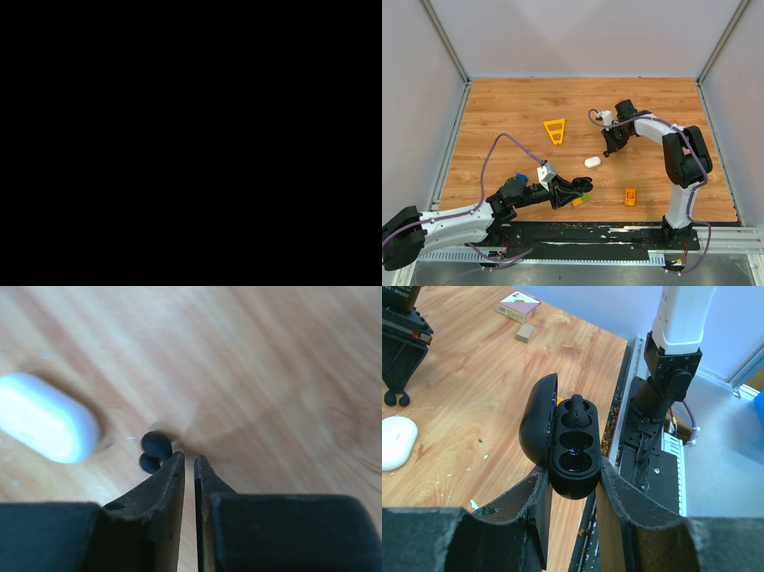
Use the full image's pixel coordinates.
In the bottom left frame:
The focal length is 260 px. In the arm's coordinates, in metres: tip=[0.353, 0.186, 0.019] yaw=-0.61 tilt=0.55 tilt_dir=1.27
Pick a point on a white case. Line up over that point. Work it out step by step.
White case: pixel (41, 417)
Where the gripper would land: (190, 455)
Error right in the picture ~ -0.076 m
Error up in the picture ~ 0.027 m
Picture right, in the arm's axes = (cos(yaw), sin(yaw)) = (cos(-0.61), sin(-0.61)) = (0.820, -0.573)
Picture up, in the arm's axes = (-sin(yaw), cos(yaw)) = (0.573, 0.820)
Move = error right * picture right + error up * picture up = -0.076 * (0.820, -0.573) + 0.027 * (0.573, 0.820) = (-0.047, 0.066) m
New position = tip + move = (0.353, 0.186) + (-0.047, 0.066) = (0.306, 0.252) m
Length of the move = sqrt((-0.047)**2 + 0.066**2) = 0.081 m
Lined up already (within 0.02 m)? 0.081 >= 0.02, so no
